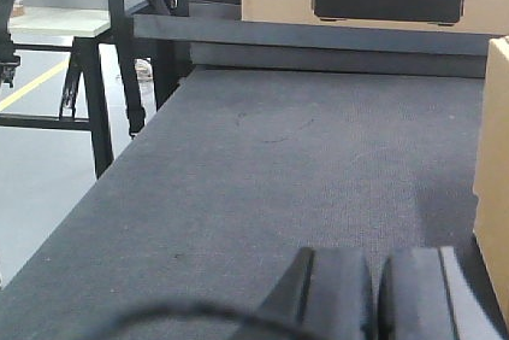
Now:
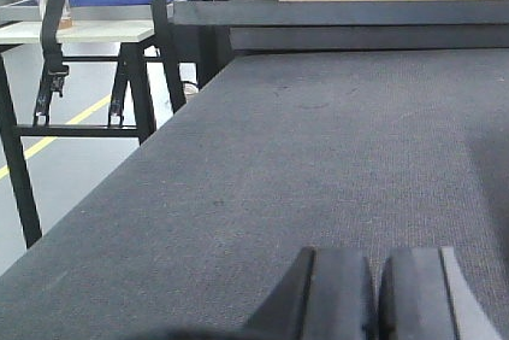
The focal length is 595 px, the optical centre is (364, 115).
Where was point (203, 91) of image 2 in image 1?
[162, 111]
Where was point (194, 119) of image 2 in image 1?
[154, 150]
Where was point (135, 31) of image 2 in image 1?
[90, 25]
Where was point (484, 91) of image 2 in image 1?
[434, 129]
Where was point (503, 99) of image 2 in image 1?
[451, 140]
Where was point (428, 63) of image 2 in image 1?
[384, 91]
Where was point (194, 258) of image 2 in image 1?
[157, 321]
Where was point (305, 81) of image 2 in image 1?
[264, 107]
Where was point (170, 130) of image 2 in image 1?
[131, 163]
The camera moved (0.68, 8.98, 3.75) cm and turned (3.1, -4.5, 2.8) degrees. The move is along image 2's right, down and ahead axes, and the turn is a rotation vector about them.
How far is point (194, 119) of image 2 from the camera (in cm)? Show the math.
Match in image 1: (154, 150)
Lens distortion: small
With the camera's turn undone = (154, 150) rotated by (-3.1, 4.5, -2.8) degrees = (207, 190)
Parallax in y = 190 − 119 = 71 px
Pixels from centre = 190 − 115 = 75 px
Depth = (focal length × move down − pixels from centre × move ahead) ÷ parallax = (595 × 8.98 − 75 × 3.75) ÷ 71 = (5343.1 − 281.25) ÷ 71 = 5061.85 ÷ 71 = 71.3 cm
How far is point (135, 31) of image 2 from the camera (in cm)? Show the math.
Match in image 1: (90, 25)
Lens distortion: small
With the camera's turn undone = (90, 25) rotated by (-3.1, 4.5, -2.8) degrees = (143, 72)
Parallax in y = 72 − 31 = 41 px
Pixels from centre = 72 − 115 = -43 px
Depth = (focal length × move down − pixels from centre × move ahead) ÷ parallax = (595 × 8.98 − (-43) × 3.75) ÷ 41 = (5343.1 − (-161.25)) ÷ 41 = 5504.35 ÷ 41 = 134.3 cm
